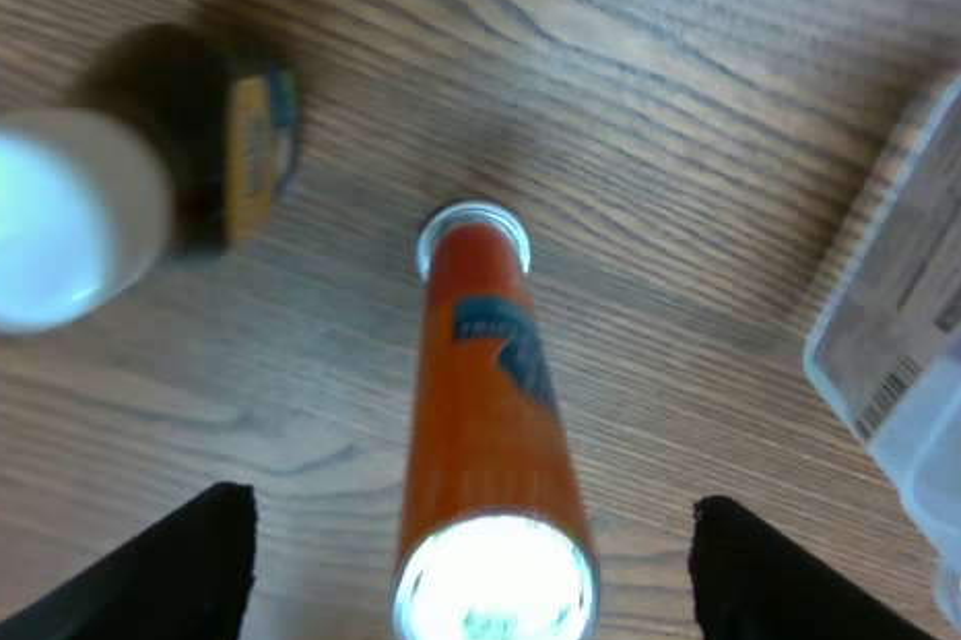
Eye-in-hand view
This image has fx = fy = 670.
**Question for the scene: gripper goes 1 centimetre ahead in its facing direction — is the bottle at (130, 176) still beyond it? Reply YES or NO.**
YES

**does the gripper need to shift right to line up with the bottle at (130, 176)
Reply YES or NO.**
NO

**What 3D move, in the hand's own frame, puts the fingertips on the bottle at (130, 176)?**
50 mm left, 42 mm up, 26 mm forward

